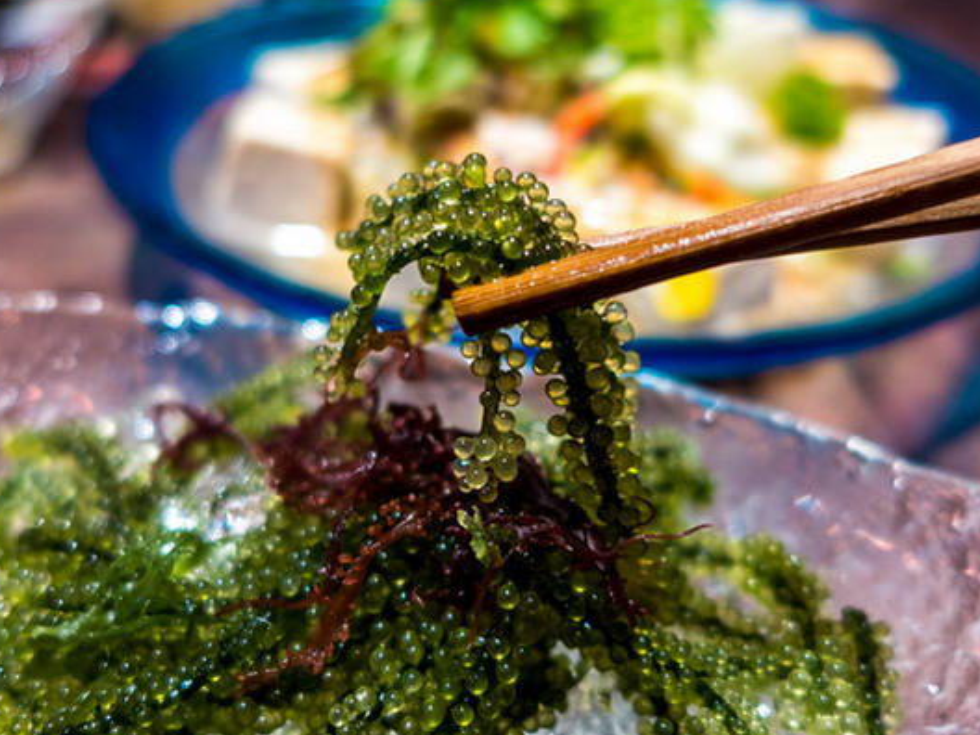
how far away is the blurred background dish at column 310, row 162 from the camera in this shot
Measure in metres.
~0.333 metres

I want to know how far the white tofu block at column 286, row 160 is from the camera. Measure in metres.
~0.332 metres

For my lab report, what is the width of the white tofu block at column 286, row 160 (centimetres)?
~3.3 centimetres

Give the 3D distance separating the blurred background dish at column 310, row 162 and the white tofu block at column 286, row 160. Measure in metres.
~0.005 metres

